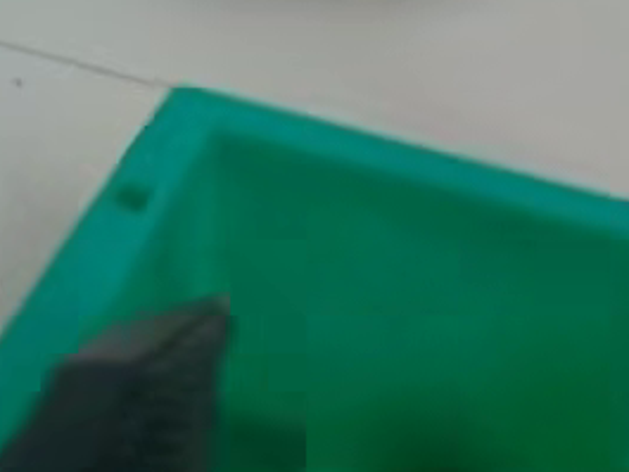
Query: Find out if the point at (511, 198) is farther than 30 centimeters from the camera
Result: no
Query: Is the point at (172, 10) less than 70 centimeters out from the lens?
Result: yes
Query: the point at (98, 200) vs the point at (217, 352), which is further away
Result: the point at (98, 200)
